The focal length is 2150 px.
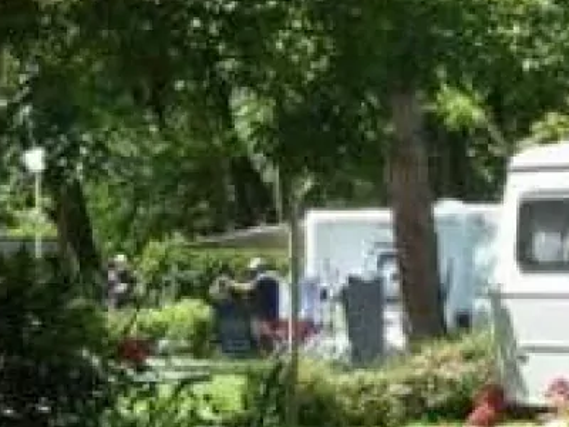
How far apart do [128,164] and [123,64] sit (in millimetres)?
1818

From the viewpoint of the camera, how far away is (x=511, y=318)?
16.6 meters

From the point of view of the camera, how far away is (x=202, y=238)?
48943 millimetres

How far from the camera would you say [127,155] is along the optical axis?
10.7 metres

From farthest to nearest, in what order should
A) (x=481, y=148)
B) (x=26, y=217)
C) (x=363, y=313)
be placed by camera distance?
1. (x=481, y=148)
2. (x=26, y=217)
3. (x=363, y=313)

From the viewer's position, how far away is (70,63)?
30.8 ft

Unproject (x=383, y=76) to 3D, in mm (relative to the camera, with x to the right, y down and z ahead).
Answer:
(440, -611, 9524)

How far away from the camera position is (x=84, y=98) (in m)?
9.42

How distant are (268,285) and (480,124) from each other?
442cm

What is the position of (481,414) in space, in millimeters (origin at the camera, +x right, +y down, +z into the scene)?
(680, 695, 7404)

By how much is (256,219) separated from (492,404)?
43414 mm

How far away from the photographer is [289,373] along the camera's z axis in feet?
48.7

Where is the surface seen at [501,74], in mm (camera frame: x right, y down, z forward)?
(1051, -672, 10353)

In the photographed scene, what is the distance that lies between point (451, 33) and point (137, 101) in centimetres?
145

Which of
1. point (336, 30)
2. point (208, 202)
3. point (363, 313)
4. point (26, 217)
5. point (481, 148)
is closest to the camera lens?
point (336, 30)

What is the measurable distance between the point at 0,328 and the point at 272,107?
1846mm

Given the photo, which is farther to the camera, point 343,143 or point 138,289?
point 138,289

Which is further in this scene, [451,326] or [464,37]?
[451,326]

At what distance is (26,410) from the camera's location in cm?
1046

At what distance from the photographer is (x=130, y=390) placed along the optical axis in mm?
10592

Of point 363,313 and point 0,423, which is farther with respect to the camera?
point 363,313

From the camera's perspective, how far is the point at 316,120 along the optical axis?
9876 mm

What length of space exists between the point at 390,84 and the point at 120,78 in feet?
4.04
